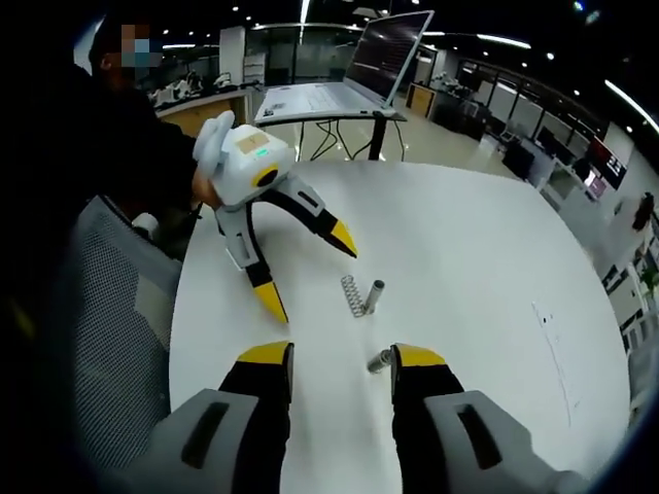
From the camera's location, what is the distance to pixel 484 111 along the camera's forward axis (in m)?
3.408

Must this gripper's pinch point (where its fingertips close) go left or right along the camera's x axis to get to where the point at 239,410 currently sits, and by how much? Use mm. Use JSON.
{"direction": "left", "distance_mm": 35}

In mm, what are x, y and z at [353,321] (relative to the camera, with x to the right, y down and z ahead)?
(19, 81, 245)

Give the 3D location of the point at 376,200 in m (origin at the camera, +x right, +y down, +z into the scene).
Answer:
(0.073, -0.097, 0.398)

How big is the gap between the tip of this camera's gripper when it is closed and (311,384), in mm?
106

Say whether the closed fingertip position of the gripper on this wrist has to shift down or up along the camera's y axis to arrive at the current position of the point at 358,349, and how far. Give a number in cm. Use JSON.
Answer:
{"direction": "down", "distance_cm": 4.6}

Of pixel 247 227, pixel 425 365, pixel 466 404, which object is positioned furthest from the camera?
pixel 247 227

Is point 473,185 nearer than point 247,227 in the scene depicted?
No

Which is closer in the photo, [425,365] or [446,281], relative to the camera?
[425,365]

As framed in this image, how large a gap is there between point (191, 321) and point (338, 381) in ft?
0.623

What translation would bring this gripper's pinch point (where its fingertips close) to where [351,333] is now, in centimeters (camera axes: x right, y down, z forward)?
(1.2, 3.1, 10.9)

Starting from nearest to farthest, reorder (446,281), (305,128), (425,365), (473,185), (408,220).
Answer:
(425,365) < (446,281) < (408,220) < (473,185) < (305,128)

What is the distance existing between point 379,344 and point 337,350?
0.049m

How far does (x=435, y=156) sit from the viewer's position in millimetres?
2492

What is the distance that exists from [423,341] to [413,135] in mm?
3510

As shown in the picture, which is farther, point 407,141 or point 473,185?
point 407,141

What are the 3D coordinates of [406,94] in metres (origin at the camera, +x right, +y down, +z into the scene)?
(1.861, -4.281, 4.579)

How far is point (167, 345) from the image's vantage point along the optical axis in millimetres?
204

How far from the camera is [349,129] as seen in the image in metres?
2.759

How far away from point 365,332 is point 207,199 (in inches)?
9.01

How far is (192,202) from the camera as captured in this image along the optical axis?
226 millimetres

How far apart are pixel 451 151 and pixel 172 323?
3.616m

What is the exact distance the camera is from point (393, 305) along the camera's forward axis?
262 millimetres

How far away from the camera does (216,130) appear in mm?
129

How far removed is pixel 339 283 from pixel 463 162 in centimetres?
322.0

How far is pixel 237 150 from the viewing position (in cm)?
14.2

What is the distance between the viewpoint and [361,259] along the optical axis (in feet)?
1.000
